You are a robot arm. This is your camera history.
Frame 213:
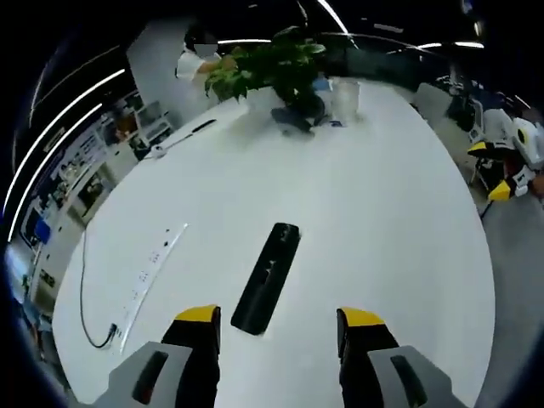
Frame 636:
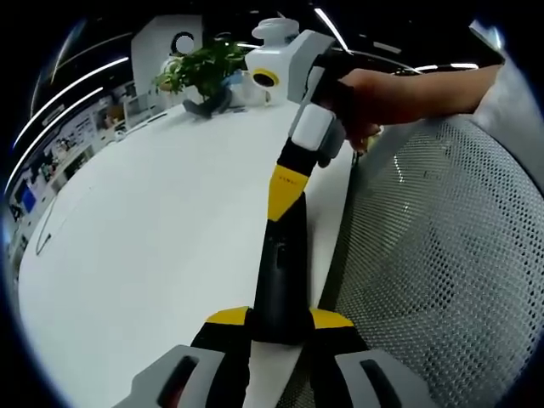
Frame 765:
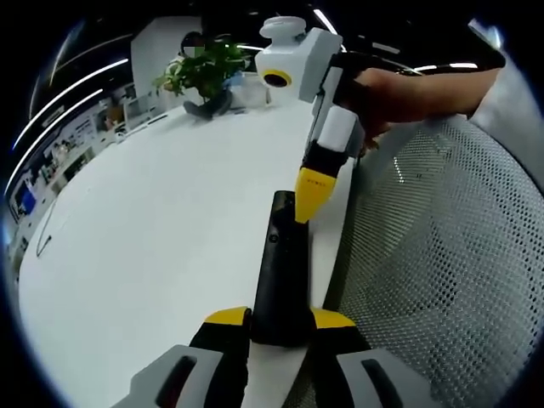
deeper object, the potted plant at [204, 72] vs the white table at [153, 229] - the potted plant
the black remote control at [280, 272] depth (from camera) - 122 mm
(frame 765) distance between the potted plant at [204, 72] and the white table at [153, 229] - 591 mm
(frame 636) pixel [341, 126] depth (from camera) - 118 mm
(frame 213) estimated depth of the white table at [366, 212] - 262 mm
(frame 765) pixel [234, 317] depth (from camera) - 86 mm
